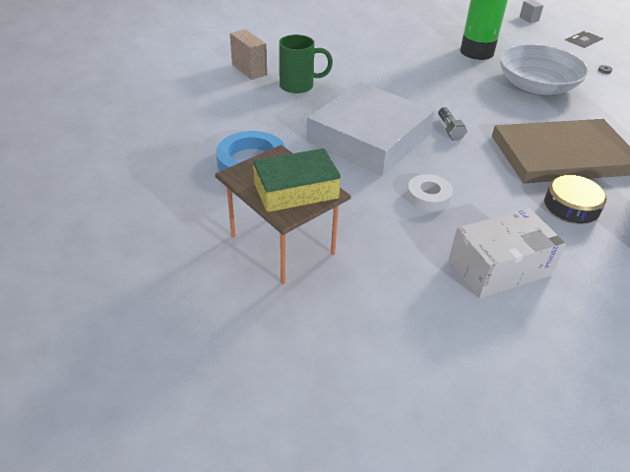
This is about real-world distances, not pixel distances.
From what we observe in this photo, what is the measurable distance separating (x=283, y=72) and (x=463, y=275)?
56.9cm

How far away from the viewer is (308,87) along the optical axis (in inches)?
45.84

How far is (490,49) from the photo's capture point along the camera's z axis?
1283mm

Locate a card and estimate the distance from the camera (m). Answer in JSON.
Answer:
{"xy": [584, 39], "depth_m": 1.385}

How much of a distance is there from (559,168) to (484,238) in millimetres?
280

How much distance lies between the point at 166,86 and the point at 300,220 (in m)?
0.60

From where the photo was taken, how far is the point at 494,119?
1112mm

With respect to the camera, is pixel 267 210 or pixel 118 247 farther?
pixel 118 247

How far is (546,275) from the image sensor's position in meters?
0.81

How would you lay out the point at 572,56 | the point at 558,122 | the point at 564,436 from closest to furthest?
the point at 564,436, the point at 558,122, the point at 572,56

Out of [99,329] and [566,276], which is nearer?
[99,329]

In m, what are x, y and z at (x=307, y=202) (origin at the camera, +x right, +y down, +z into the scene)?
(-0.009, -0.043, 0.734)

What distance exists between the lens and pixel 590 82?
123.3 centimetres

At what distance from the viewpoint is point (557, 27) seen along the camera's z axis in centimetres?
143.7

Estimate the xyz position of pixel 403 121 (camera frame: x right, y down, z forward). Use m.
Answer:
(0.151, -0.196, 1.003)

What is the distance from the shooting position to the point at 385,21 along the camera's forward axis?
4.698 feet

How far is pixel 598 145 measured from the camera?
101.3cm

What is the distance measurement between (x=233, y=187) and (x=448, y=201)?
0.34 metres

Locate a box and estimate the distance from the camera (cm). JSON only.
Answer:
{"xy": [563, 149], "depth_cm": 99.9}
